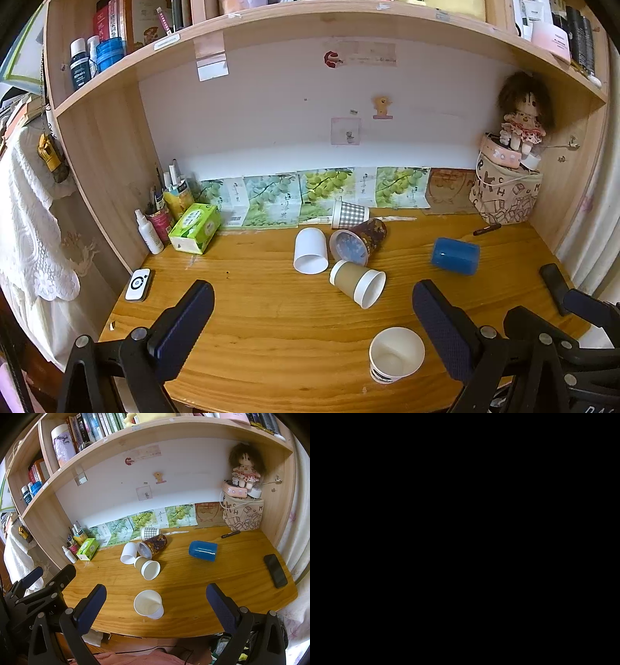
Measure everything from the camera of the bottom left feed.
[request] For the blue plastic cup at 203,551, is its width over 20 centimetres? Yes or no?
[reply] no
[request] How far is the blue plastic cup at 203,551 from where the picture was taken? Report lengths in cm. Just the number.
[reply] 40.9
